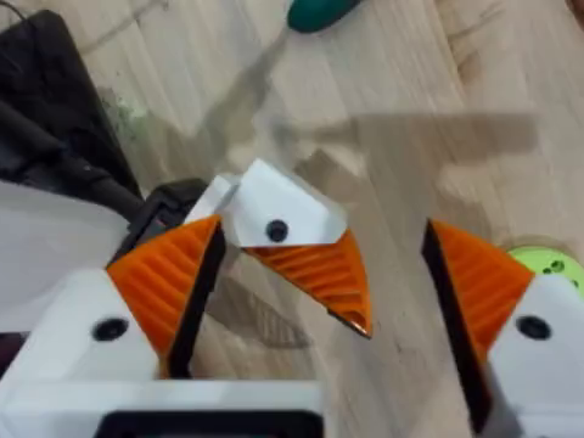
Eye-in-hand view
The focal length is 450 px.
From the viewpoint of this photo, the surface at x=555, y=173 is 34.6 cm away.
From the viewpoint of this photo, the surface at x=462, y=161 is 35.7 cm away.
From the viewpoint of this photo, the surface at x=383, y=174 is 37.0 cm away.
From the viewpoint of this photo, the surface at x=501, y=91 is 34.2 cm away.
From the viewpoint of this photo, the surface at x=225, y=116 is 38.4 cm away.
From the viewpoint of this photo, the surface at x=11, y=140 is 20.8 cm away.
